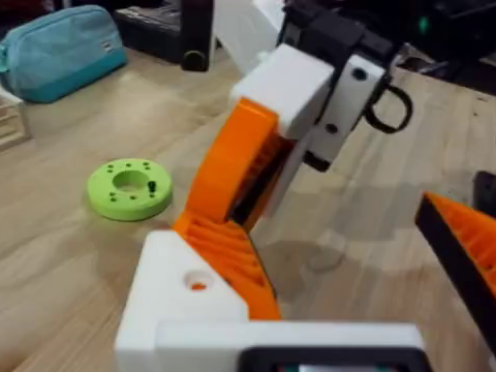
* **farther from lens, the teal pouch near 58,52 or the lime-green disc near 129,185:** The teal pouch
